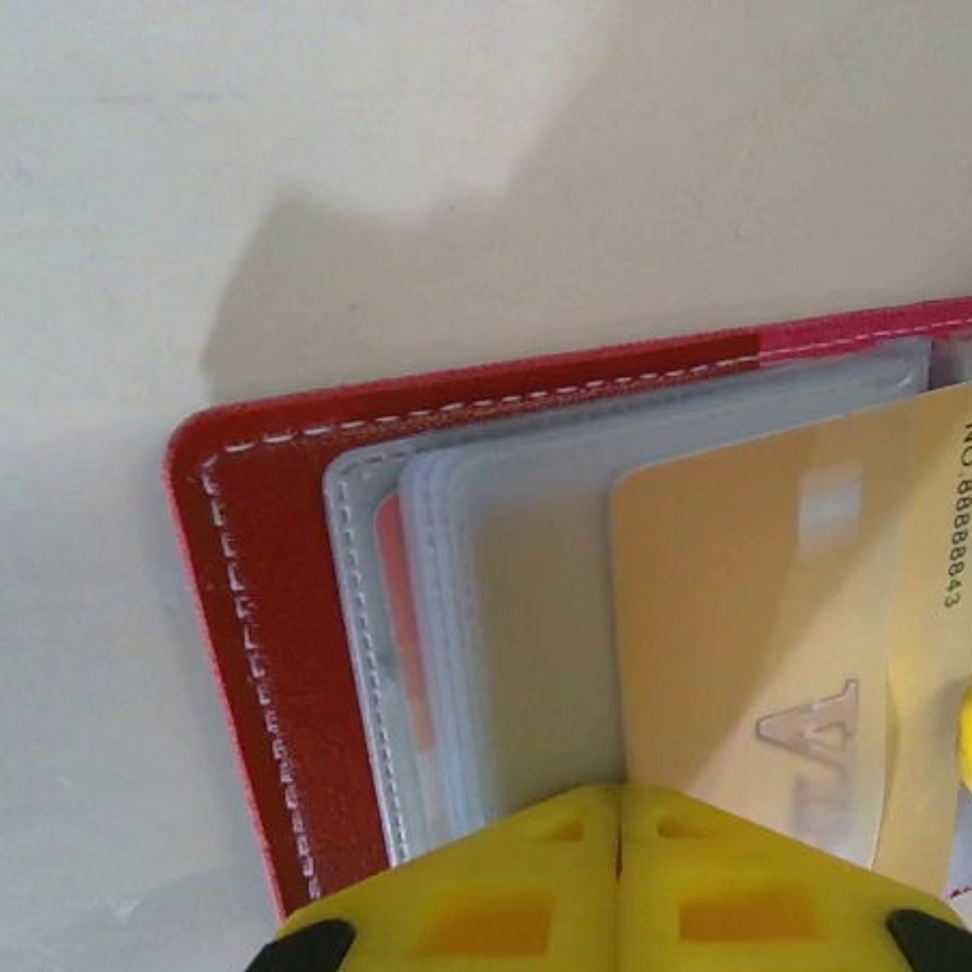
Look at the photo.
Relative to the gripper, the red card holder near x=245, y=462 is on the left.
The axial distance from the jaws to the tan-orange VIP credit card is 1.0 cm.
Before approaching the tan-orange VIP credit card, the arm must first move 1.9 cm right and 2.8 cm up.
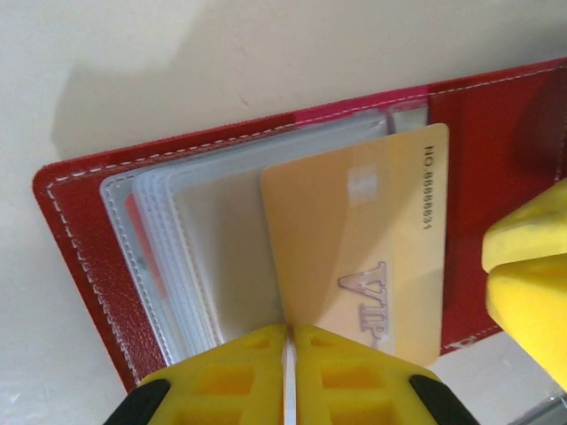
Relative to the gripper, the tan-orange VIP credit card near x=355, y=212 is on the right.
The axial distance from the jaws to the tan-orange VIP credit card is 1.2 cm.
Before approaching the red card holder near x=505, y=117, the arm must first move 6.9 cm right and 5.2 cm up.
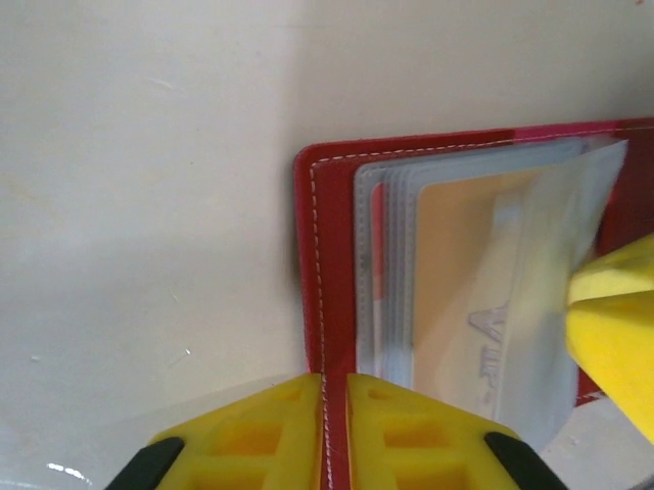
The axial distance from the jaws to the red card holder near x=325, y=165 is 1.2 cm.
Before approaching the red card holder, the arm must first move 0.2 cm left and 5.1 cm up.
